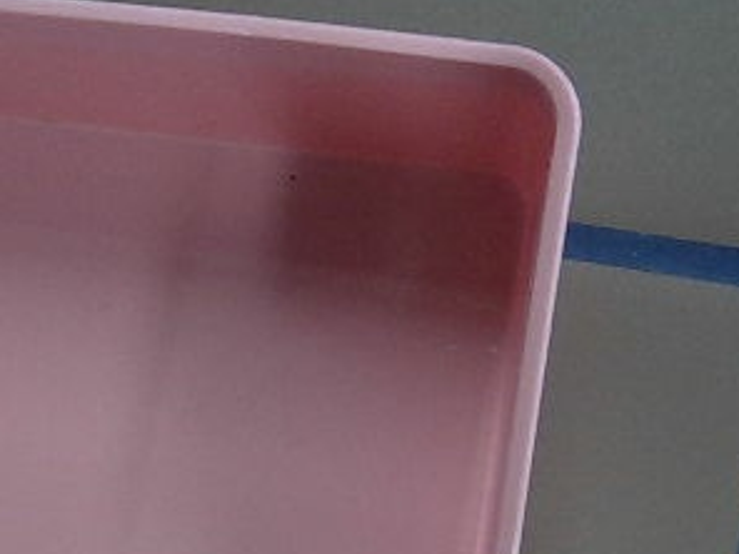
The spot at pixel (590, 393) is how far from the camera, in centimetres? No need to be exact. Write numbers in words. thirty-two centimetres
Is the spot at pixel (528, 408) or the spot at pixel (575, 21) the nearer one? the spot at pixel (528, 408)
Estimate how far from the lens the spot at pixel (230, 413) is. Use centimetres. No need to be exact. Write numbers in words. thirty-three centimetres
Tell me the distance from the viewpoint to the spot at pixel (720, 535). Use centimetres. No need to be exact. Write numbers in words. thirty-one centimetres
